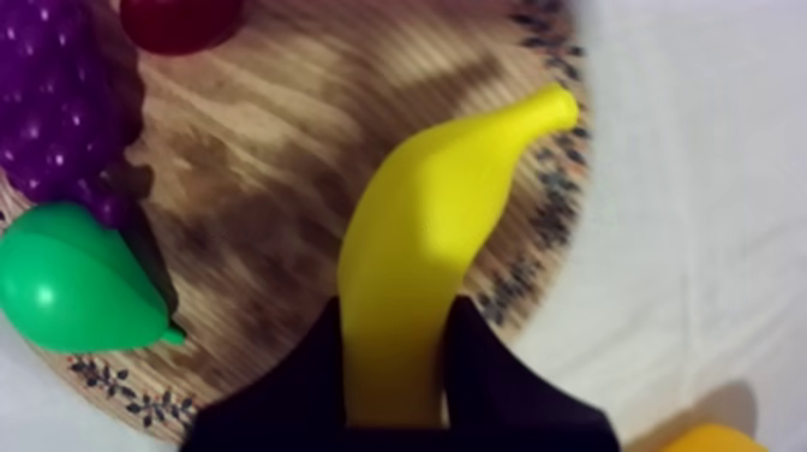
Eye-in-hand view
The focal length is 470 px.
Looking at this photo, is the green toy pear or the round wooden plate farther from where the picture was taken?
The round wooden plate
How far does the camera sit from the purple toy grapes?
Approximately 5 inches
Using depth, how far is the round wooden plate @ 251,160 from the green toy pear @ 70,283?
Approximately 3 inches
